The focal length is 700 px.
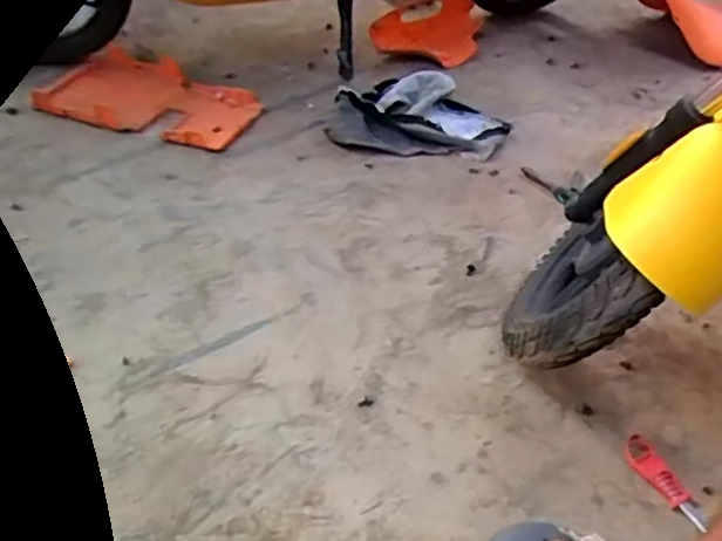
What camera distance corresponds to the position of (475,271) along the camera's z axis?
1117 mm

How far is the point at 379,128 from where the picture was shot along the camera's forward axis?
1.38 meters

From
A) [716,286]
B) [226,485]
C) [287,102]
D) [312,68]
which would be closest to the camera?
[716,286]

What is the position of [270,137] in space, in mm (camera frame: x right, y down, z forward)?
(-178, -260, 1370)

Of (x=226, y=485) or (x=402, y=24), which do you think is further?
(x=402, y=24)

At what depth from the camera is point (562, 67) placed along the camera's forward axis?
1749 mm

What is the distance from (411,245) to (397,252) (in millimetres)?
30

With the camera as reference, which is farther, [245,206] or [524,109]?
[524,109]

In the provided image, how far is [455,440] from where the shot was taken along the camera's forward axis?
890 mm

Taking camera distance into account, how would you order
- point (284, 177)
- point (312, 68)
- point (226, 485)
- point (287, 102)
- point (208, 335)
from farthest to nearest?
point (312, 68)
point (287, 102)
point (284, 177)
point (208, 335)
point (226, 485)

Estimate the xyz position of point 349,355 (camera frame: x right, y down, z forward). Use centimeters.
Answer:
(-1.6, 11.9, 98.1)

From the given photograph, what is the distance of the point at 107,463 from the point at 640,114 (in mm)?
1328

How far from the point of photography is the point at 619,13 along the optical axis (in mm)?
2074

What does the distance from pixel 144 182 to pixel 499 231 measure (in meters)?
0.62

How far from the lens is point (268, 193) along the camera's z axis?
4.045ft

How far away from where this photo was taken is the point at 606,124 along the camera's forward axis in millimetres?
1500

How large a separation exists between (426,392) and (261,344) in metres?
0.24

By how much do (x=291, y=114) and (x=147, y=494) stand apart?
846 mm

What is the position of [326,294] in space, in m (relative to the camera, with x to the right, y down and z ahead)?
(-0.053, 0.037, 1.065)

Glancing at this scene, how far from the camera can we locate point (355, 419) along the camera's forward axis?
90.3 cm

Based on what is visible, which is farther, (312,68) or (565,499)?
(312,68)

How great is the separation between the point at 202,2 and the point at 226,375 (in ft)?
2.95

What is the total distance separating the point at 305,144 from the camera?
4.451 ft
